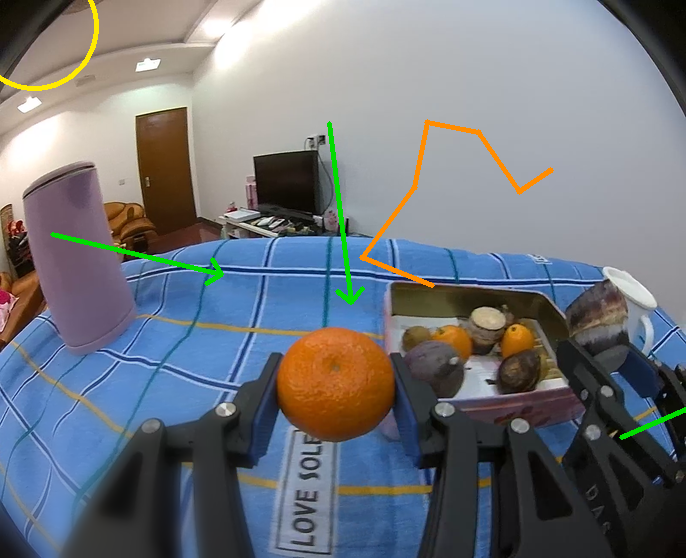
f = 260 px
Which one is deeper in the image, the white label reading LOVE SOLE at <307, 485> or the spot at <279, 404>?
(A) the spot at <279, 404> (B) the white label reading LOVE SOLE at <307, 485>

B

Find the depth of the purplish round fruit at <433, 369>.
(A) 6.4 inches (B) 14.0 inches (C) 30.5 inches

A

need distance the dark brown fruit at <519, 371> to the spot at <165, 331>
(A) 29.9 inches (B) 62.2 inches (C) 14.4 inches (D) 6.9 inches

C

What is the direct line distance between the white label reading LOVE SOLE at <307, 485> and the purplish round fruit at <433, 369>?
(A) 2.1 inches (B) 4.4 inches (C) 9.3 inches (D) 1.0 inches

B

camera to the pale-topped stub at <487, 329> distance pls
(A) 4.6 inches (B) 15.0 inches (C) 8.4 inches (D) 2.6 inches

C

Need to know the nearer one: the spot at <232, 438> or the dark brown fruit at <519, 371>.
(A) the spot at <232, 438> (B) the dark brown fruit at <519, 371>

A

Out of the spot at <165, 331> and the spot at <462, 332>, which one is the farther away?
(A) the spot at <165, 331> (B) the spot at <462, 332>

A

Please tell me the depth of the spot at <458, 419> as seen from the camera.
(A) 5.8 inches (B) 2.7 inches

B

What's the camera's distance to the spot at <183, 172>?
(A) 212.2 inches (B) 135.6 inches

B

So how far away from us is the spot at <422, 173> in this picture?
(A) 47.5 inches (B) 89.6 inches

A

